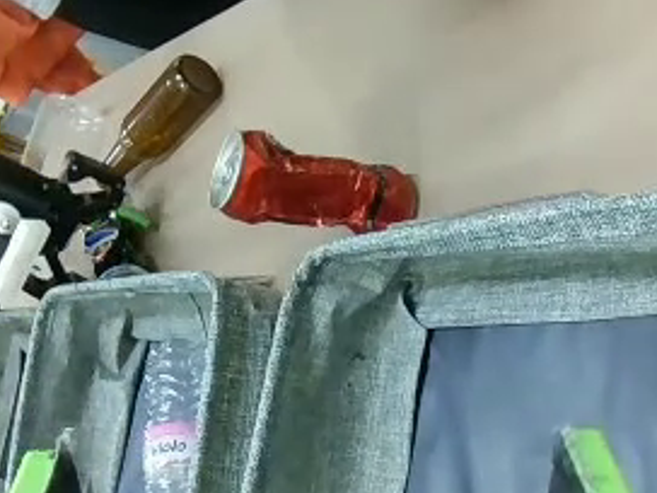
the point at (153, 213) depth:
34.3 in
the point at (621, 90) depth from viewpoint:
18.0 in
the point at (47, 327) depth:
29.0 in
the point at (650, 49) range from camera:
17.7 in
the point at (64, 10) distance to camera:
50.4 in
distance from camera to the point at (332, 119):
26.3 in
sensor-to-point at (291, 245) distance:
26.1 in
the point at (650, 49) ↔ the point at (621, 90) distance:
1.1 in
